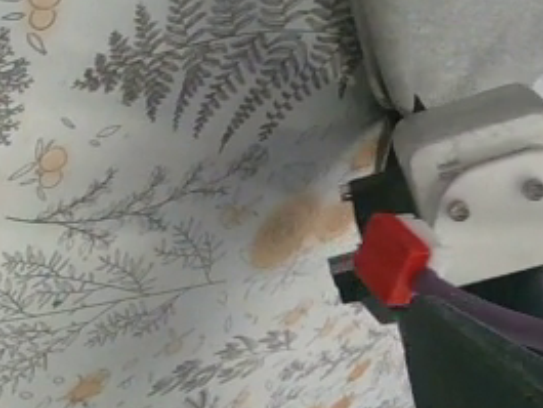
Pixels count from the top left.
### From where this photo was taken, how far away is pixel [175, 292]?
0.359 meters

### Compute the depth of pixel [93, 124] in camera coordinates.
0.267 meters

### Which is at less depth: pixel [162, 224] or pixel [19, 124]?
pixel [19, 124]

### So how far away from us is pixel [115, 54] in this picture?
0.256 meters

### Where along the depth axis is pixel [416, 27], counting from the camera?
0.347 meters

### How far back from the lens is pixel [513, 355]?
0.112 meters

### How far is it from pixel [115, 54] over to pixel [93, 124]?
0.026 meters

